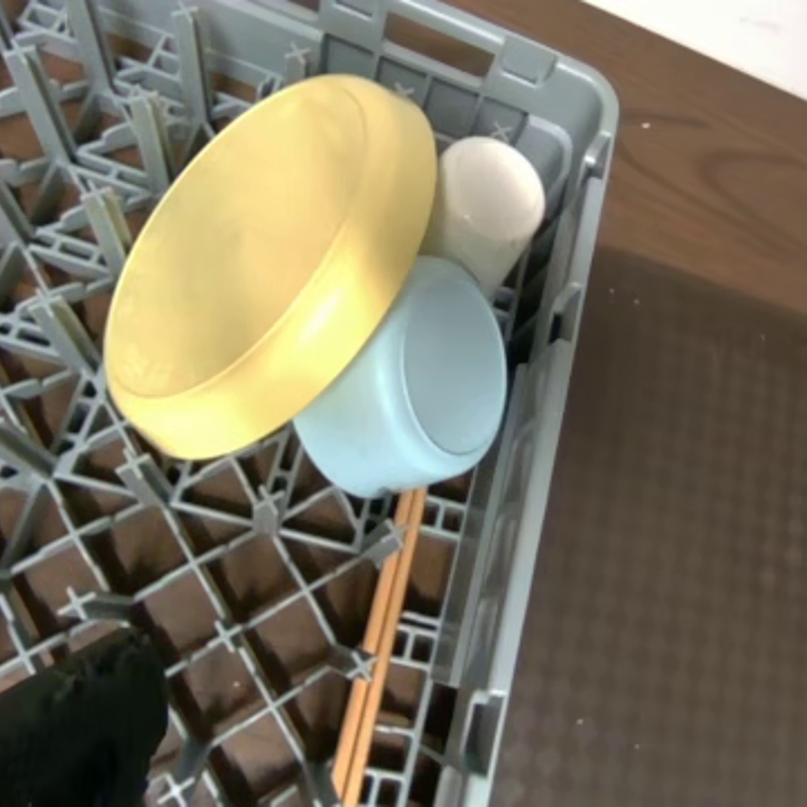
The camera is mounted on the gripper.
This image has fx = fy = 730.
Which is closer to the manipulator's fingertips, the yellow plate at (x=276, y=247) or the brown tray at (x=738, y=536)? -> The yellow plate
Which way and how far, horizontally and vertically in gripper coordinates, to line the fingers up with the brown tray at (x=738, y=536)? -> 146 mm to the right, 200 mm down
